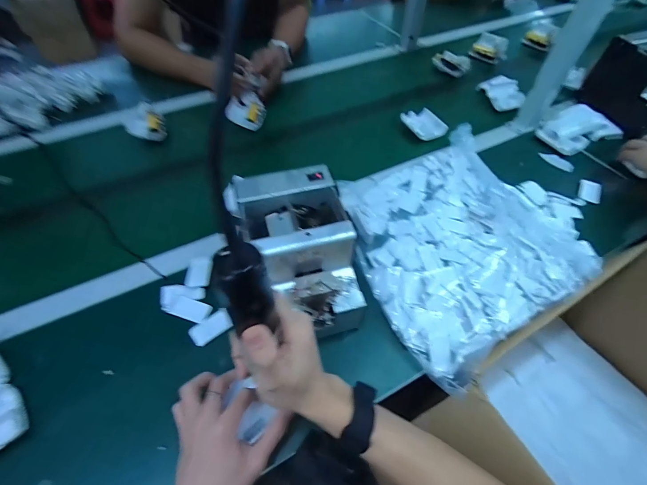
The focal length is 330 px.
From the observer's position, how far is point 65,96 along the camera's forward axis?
80.4 cm

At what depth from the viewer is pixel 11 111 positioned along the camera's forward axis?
0.73 meters

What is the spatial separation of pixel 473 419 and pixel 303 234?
28.5cm

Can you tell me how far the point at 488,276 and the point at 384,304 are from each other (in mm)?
155

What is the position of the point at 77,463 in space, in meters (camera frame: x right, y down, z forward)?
(-0.286, 0.256, 0.378)

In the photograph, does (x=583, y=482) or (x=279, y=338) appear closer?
(x=279, y=338)

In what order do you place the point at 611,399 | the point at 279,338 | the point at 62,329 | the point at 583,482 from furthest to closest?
the point at 611,399 → the point at 583,482 → the point at 62,329 → the point at 279,338

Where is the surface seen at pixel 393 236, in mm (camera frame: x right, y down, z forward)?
(114, -10, 533)

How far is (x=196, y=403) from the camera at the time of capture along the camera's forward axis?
35.3 centimetres

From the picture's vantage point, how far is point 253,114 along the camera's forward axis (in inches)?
28.63

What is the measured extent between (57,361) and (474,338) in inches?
21.20

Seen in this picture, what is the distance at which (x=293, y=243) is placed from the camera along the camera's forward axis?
35.5 centimetres

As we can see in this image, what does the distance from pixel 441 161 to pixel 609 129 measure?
408 mm

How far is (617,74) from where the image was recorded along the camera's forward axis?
0.69m

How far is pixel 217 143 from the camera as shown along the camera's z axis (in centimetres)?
80.1

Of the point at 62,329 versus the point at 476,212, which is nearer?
the point at 62,329

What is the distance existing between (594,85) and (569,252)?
51.0 cm

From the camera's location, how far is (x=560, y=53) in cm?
62.6

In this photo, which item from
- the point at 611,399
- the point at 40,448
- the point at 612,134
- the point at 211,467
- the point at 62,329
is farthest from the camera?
the point at 612,134

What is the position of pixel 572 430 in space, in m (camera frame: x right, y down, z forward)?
(0.425, 0.322, 0.558)

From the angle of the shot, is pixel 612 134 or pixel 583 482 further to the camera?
pixel 612 134

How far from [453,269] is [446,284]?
35 mm

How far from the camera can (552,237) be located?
509 millimetres
